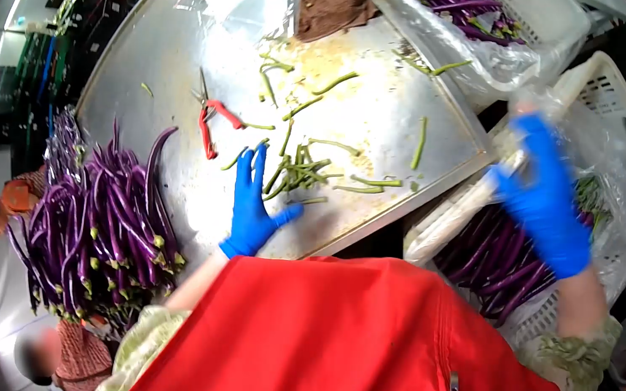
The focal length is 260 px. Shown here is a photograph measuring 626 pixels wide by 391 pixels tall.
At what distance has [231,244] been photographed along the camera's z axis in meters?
0.37

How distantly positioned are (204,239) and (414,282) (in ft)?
1.67

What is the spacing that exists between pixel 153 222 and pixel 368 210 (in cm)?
52.2

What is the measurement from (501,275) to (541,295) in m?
0.12

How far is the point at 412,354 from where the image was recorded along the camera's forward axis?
0.15m

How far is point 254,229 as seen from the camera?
370mm

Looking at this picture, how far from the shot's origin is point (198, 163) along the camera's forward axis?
548 mm

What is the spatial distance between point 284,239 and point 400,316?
0.34 metres

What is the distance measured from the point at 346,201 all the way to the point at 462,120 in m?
0.25

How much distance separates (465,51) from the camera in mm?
339

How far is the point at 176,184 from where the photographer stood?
57.7 cm

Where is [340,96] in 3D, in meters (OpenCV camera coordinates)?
(0.045, -0.174, 0.429)

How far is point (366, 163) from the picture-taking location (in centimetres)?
42.5

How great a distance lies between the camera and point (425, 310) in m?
0.19

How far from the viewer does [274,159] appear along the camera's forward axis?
0.48 m

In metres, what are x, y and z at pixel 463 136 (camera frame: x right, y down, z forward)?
(0.245, -0.100, 0.366)

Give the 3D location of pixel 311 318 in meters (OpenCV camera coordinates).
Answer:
(-0.002, 0.079, 0.153)
